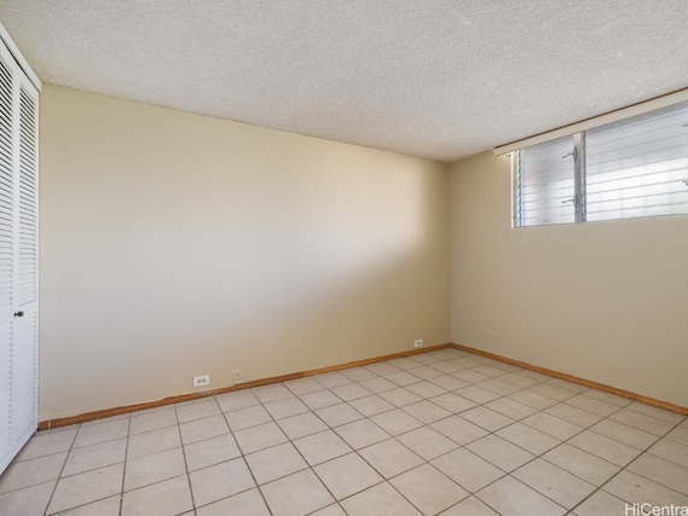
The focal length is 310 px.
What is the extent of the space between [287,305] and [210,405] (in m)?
1.13

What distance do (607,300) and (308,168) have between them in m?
3.22

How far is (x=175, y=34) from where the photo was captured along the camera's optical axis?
184 centimetres

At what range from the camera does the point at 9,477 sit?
1.77 metres

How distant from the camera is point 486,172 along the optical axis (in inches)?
161

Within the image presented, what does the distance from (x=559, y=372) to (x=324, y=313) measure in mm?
2569

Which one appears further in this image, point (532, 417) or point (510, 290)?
point (510, 290)

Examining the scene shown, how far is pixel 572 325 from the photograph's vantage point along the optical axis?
3288 millimetres

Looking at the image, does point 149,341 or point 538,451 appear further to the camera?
point 149,341

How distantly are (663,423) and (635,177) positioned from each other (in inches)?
81.0

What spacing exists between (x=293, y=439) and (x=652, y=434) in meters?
2.58

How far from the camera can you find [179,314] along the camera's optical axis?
2760mm

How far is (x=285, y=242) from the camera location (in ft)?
10.7

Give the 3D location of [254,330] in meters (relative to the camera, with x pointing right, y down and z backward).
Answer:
(-0.90, 0.72, -3.11)

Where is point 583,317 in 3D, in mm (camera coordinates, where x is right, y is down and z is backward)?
(2389, 593, -3207)

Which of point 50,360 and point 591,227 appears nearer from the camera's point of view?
point 50,360

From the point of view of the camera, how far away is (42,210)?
2286mm

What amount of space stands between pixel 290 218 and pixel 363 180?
41.7 inches

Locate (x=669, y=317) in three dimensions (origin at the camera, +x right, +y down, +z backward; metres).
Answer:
(2.72, 0.50, -2.70)

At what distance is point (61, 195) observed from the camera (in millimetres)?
2341

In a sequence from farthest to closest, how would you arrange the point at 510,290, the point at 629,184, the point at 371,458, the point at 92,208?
the point at 510,290
the point at 629,184
the point at 92,208
the point at 371,458

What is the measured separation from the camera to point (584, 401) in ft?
9.32

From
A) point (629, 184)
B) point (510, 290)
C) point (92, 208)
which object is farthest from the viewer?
point (510, 290)
